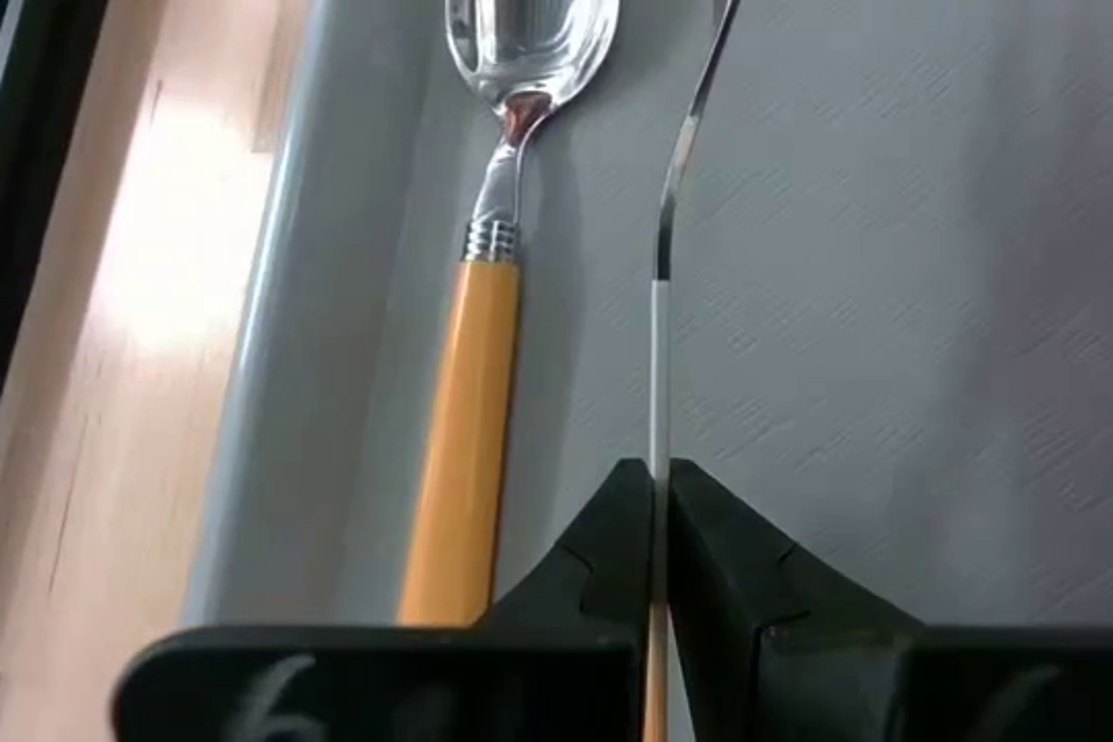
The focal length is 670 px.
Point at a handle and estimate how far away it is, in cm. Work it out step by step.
Pixel: (452, 555)
Endpoints: (429, 439), (501, 450)
Apparent size = √((501 − 429)² + (450 − 439)²) = 73 px
Real size ≈ 1.4 cm
Distance from the camera = focal length × real size ÷ apparent size = 670 × 1.4 ÷ 73 = 12.8 cm
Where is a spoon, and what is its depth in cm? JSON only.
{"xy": [528, 44], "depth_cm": 13.1}
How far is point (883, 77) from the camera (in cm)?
11.8
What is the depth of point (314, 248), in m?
0.137
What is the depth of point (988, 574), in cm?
10.4
